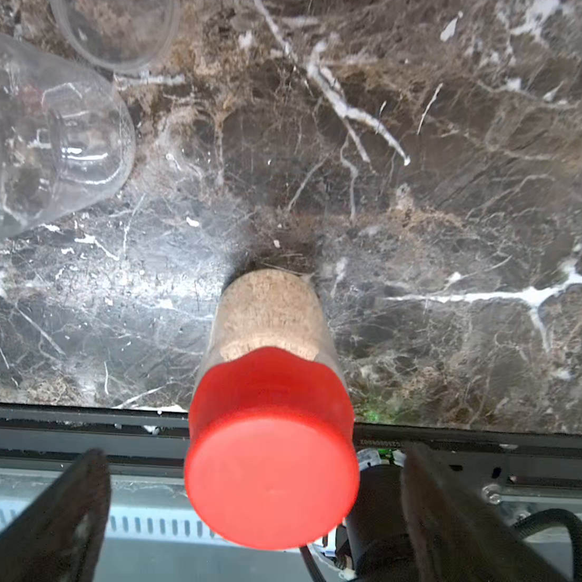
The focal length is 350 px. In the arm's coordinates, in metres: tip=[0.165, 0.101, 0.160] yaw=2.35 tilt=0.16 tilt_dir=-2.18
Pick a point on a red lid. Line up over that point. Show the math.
Red lid: pixel (273, 469)
Going straight down, the gripper lands at: (261, 381)
Offset right in the image ≈ 0.005 m
Offset up in the image ≈ -0.025 m
Image right, in the arm's axes = (cos(yaw), sin(yaw)) = (cos(2.35), sin(2.35)) = (-0.703, 0.711)
Image up, in the arm's axes = (-sin(yaw), cos(yaw)) = (-0.711, -0.703)
Move = offset right × image right + offset up × image up = 0.005 × (-0.703, 0.711) + (-0.025) × (-0.711, -0.703) = (0.014, 0.021) m
Goal = tip + move = (0.165, 0.101) + (0.014, 0.021) = (0.179, 0.122) m
Length of the move = √(0.014² + 0.021²) = 0.025 m
Lined up already (within 0.02 m)? 0.025 ≥ 0.02, so no
